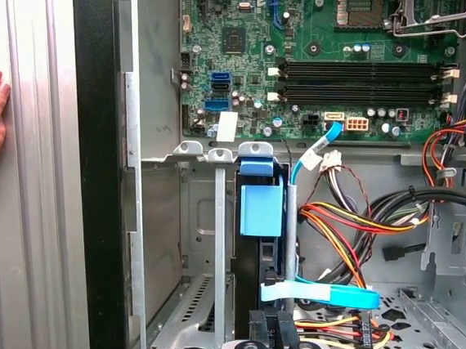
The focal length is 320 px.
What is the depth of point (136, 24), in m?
0.147
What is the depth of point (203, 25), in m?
0.286
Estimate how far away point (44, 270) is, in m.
0.347
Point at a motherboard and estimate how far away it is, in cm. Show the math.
Location: (298, 65)
Endpoints: (180, 71), (457, 71)
Size in pixels = 457 - 180 = 277 px
Physical size: about 23.4 cm
Depth = focal length * physical size / size in pixels = 320 * 23.4 / 277 = 27.0 cm
